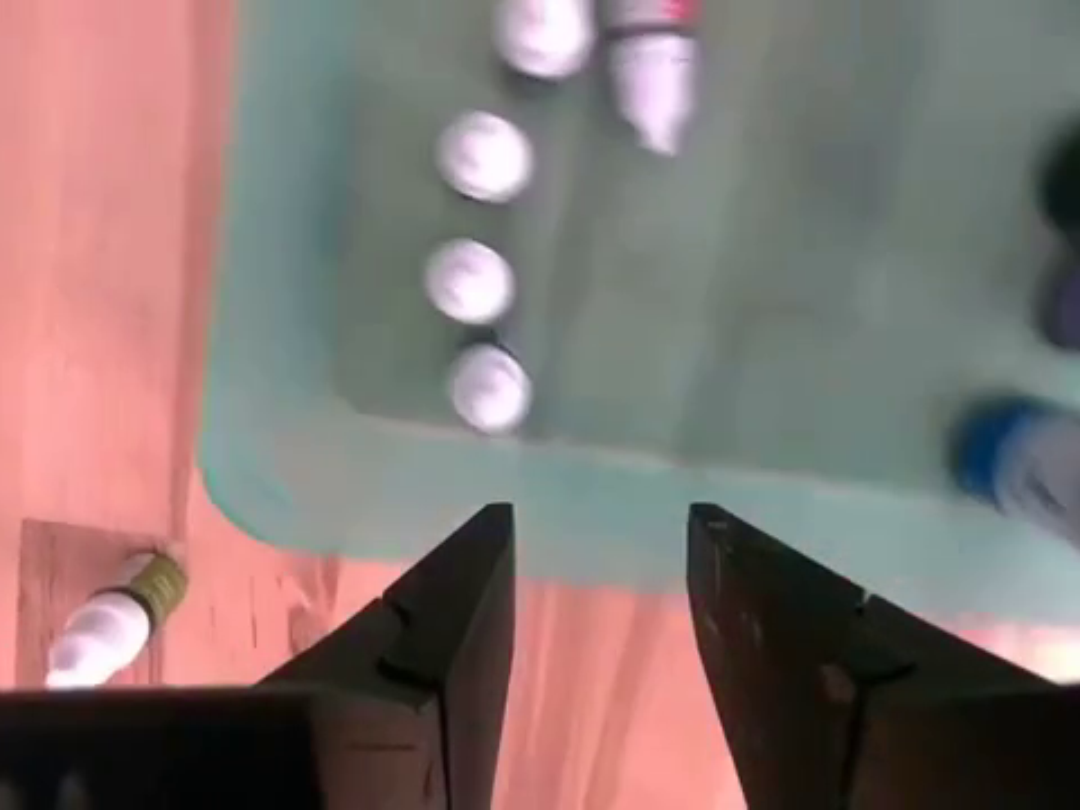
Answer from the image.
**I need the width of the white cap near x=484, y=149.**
0.8 inches.

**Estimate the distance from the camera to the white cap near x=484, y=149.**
5.9 inches.

